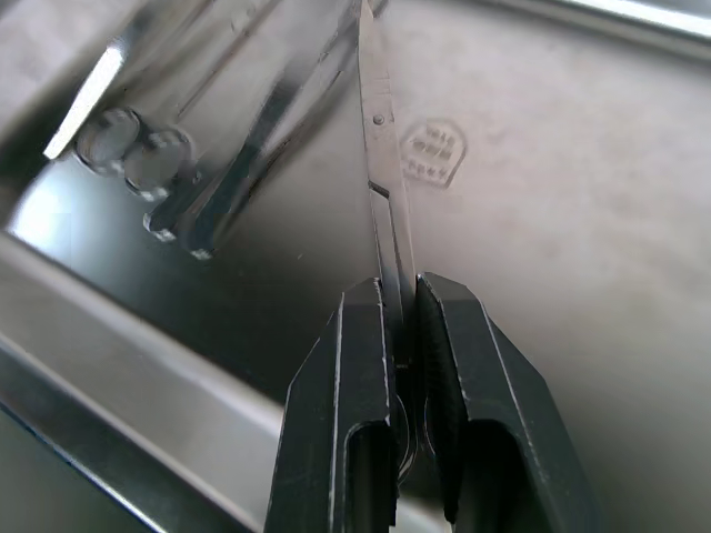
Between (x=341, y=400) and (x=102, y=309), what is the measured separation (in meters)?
0.08

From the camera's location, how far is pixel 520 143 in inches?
4.90

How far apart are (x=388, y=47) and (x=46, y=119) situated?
0.379 feet

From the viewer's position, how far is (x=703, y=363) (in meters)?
0.10

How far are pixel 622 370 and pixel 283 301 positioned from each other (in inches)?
3.19

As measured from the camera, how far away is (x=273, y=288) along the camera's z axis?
0.11 meters

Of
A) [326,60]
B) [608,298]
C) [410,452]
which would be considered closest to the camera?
[410,452]

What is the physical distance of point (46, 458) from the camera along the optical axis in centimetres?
9.7

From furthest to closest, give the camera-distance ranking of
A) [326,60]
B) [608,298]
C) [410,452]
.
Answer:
[326,60]
[608,298]
[410,452]

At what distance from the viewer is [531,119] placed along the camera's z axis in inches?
5.02

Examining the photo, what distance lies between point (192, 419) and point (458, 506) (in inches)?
2.44

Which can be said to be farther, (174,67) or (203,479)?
(174,67)

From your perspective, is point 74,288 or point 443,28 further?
point 443,28

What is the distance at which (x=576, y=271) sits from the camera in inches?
4.25

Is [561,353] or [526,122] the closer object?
[561,353]

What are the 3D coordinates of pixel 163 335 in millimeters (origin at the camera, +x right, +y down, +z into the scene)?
(-48, 19, 108)

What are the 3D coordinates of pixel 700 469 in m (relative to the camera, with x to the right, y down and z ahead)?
(0.072, 0.043, 0.088)

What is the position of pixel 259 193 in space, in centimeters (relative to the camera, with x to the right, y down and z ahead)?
(-2.7, -2.0, 12.5)

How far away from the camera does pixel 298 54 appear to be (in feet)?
0.47

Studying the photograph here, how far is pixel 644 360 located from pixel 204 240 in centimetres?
11.4

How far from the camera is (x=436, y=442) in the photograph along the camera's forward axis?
0.07 m

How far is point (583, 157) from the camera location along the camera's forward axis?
121 millimetres
